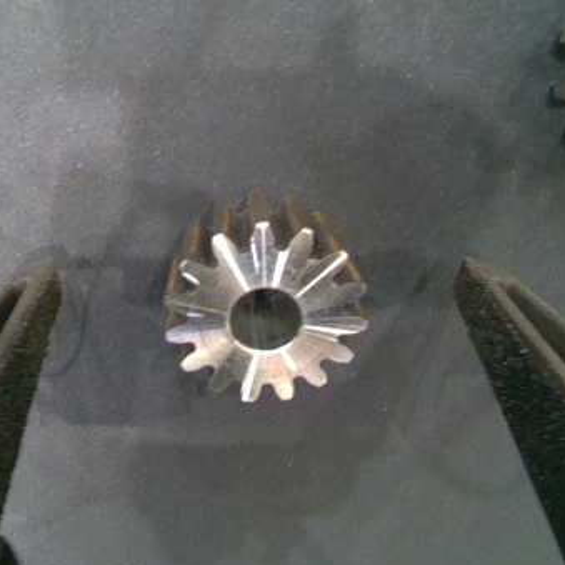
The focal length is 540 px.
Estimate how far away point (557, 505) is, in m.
0.088
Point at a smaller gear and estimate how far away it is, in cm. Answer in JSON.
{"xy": [230, 322], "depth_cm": 10.7}
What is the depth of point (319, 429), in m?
0.157
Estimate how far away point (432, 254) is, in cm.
13.1
